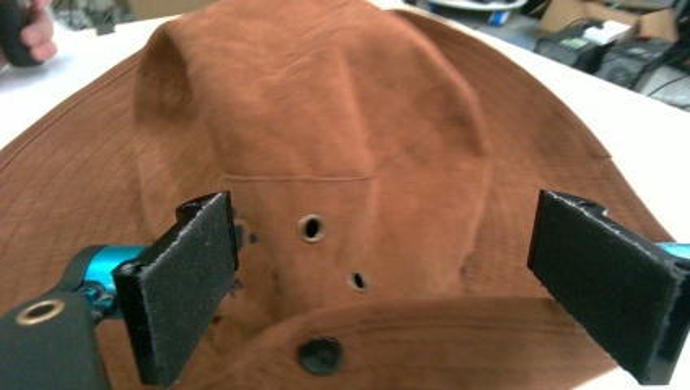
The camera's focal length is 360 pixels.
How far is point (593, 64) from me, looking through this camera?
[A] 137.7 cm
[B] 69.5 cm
A
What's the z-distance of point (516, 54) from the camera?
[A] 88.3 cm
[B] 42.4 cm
B
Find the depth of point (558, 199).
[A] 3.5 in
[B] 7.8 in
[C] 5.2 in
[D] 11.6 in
A
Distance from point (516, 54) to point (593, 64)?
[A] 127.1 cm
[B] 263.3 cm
A
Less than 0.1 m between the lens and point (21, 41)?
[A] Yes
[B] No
B
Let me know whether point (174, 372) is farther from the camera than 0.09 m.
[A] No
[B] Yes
A
